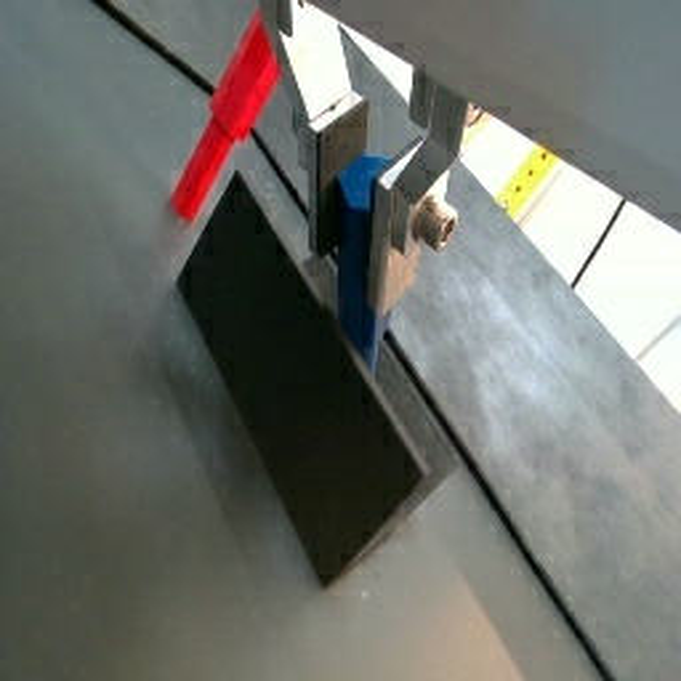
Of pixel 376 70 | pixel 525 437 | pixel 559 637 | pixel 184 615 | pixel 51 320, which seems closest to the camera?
pixel 184 615

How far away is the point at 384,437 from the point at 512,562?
21.3 centimetres

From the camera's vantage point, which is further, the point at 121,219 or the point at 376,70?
the point at 376,70

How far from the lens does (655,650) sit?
29.7cm

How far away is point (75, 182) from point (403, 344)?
27.7 cm

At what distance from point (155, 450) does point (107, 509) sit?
2.3 centimetres

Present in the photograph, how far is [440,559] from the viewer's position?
0.712ft

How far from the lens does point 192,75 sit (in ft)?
1.41

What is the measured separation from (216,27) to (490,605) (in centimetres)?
47.4

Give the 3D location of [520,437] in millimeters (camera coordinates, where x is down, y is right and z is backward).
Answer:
(60, 160, -355)

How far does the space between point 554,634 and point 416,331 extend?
0.674ft

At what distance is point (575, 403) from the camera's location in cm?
37.2

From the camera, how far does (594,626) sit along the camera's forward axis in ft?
0.98

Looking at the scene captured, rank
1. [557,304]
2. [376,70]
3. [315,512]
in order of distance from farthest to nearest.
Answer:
1. [376,70]
2. [557,304]
3. [315,512]

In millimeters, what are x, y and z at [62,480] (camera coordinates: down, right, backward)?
(25, -66, -100)

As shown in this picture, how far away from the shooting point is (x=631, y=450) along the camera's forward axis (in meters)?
0.36

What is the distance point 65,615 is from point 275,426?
82 millimetres

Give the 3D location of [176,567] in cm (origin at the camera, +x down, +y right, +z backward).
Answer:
(4.4, -4.1, -10.8)

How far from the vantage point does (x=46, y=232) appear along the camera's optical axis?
0.479ft

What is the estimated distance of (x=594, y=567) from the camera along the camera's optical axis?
12.44 inches

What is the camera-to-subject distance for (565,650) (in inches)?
10.59

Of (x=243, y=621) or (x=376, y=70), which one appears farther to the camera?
(x=376, y=70)

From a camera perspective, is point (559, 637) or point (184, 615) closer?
point (184, 615)
